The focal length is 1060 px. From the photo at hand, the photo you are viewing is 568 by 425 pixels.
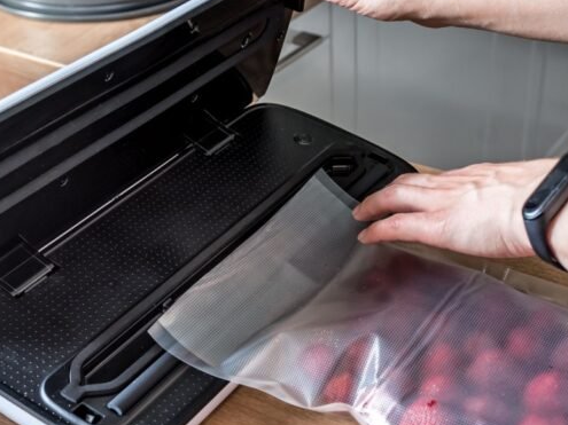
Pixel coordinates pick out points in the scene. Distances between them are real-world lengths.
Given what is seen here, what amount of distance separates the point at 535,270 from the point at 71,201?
445 millimetres

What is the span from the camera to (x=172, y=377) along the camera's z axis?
2.79 ft

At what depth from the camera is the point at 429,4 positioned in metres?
1.08

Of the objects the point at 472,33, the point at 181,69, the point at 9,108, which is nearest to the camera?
the point at 9,108

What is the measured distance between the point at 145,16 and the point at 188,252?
18.7 inches

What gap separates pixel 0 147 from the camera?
81 centimetres

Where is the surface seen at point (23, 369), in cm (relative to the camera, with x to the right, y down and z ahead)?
(-21, 13, 84)

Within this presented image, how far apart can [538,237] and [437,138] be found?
3.73 feet

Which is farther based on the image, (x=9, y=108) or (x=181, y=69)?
(x=181, y=69)

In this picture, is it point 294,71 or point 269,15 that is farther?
point 294,71

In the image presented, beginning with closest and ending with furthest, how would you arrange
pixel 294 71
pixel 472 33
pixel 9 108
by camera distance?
pixel 9 108
pixel 294 71
pixel 472 33

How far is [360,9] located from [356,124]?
0.62m

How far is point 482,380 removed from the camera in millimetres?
828

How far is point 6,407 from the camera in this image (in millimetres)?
840

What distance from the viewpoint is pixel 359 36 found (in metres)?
1.62

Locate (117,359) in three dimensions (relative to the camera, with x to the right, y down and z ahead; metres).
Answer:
(-0.14, 0.12, 0.86)

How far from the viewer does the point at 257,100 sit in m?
1.29

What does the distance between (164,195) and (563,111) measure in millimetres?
1612

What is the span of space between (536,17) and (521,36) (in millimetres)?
37

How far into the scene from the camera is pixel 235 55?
1.07 meters

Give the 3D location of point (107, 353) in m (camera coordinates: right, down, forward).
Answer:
(-0.14, 0.12, 0.86)

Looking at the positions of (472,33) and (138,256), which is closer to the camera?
(138,256)

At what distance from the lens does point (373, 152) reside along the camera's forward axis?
1.11 metres
